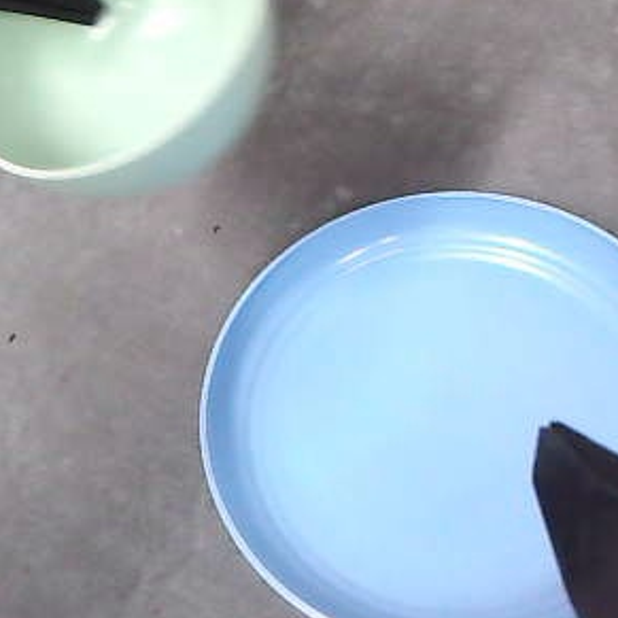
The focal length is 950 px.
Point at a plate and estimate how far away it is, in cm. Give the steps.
Location: (389, 368)
Edges: (285, 596), (617, 243)
Size in the image = sqrt((617 - 285)^2 + (596 - 243)^2) = 485 px
Actual size: about 19.6 cm
Distance = focal length * actual size / size in the image = 950 * 19.6 / 485 = 38.4 cm
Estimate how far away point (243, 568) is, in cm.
39.6
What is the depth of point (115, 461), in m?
0.441
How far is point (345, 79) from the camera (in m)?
0.528
